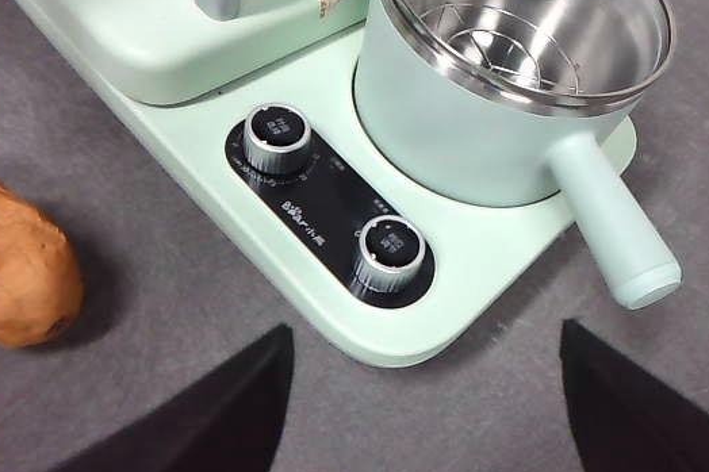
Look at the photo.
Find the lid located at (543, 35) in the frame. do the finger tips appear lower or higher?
In the frame, the finger tips appear lower than the lid located at (543, 35).
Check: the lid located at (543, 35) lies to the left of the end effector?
No
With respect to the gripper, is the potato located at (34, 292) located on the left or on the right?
From what I can see, left.
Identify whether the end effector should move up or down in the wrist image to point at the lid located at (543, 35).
It has to go up to point at the lid located at (543, 35).
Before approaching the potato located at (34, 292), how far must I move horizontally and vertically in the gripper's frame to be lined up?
To line the gripper up with the potato located at (34, 292) in its own frame, it should move 17.3 centimetres to the left and 6.5 centimetres down.
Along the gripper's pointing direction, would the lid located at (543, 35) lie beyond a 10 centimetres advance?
Yes
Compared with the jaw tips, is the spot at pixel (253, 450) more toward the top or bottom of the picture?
The spot at pixel (253, 450) is closer to the bottom edge than the jaw tips.
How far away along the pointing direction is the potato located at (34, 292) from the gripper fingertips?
13.3 centimetres.
